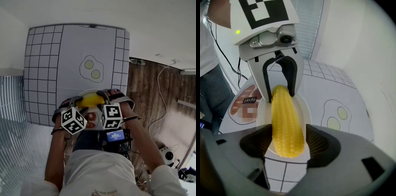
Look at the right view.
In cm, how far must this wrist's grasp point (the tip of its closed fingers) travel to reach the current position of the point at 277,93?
6.3

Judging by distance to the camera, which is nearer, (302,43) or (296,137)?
(296,137)

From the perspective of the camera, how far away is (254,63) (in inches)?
2.73

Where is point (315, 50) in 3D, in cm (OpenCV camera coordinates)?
(12.8, -31.1, 31.7)

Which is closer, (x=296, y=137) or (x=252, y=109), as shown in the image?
(x=296, y=137)

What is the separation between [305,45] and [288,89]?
0.387 metres

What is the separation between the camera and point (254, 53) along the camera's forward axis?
2.37 inches

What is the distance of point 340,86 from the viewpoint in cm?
25.1

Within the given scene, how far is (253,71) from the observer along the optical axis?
74 mm

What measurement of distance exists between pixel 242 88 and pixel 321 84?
11.83 inches

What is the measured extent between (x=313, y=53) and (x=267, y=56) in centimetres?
38.2

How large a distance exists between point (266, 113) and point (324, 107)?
0.163m

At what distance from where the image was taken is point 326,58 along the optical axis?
1.165 ft

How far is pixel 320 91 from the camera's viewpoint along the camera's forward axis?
20.3 centimetres

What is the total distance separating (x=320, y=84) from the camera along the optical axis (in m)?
0.227

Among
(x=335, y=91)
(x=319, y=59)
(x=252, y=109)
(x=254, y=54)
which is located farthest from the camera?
(x=319, y=59)

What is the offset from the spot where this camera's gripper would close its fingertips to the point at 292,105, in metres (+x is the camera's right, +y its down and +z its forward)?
(0.014, -0.038, 0.003)

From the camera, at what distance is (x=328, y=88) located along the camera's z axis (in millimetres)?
222

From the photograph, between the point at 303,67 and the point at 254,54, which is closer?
the point at 254,54

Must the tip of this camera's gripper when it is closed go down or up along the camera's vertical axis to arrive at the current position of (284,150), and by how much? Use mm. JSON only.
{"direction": "down", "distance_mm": 23}

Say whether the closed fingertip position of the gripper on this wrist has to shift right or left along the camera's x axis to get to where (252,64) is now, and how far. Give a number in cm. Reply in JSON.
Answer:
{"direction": "left", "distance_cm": 4.7}

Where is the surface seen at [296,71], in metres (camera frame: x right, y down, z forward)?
(-0.003, -0.059, 0.120)

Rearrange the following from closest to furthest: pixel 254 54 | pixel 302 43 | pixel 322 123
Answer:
pixel 254 54 → pixel 322 123 → pixel 302 43

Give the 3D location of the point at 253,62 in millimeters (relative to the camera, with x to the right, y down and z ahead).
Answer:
(-70, -59, 68)

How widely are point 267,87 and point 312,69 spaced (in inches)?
10.52

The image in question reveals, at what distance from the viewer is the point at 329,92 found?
0.211 meters

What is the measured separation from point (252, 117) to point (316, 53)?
1.573 ft
